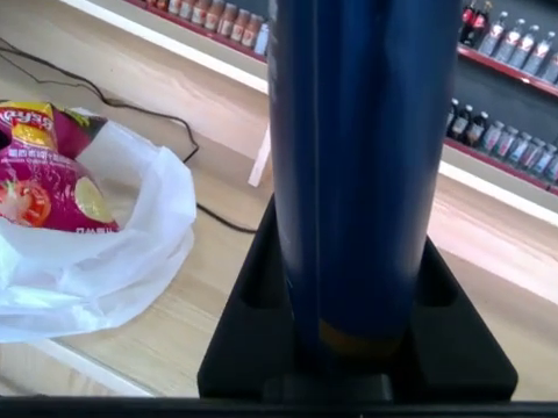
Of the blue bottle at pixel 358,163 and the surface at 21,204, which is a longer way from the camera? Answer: The surface at 21,204
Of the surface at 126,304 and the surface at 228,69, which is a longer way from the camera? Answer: The surface at 228,69
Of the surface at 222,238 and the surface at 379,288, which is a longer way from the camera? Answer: The surface at 222,238
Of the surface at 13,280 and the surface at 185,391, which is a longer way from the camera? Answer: The surface at 185,391
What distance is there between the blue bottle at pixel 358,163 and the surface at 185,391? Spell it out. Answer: Thirty-three centimetres
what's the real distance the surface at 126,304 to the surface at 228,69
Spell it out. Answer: Forty-two centimetres
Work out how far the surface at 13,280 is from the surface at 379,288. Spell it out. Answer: Twenty-six centimetres
